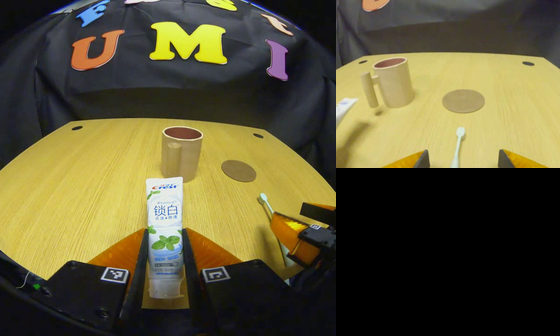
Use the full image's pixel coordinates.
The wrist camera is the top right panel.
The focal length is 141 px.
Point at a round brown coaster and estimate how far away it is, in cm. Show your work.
Pixel: (463, 100)
Opposite edges: (442, 101), (485, 101)
Apparent size = 485 - 442 = 43 px
Actual size: about 9.0 cm
Depth = focal length * actual size / apparent size = 141 * 9.0 / 43 = 29.5 cm
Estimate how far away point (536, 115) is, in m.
0.24
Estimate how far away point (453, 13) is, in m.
0.59
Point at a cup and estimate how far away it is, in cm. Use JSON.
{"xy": [393, 82], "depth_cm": 24.6}
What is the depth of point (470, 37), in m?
0.65
